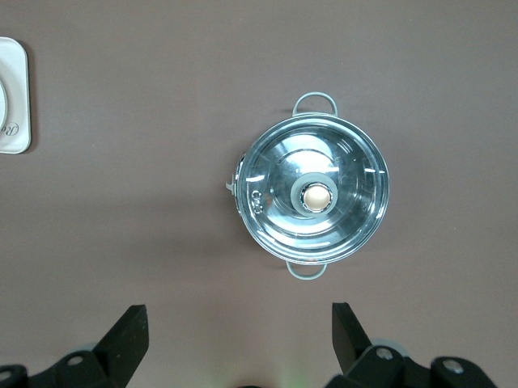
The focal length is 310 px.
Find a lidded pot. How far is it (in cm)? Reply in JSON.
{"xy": [312, 198], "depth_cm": 44.4}
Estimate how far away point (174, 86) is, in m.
0.608
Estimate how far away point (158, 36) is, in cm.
59.5
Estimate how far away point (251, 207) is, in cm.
51.5
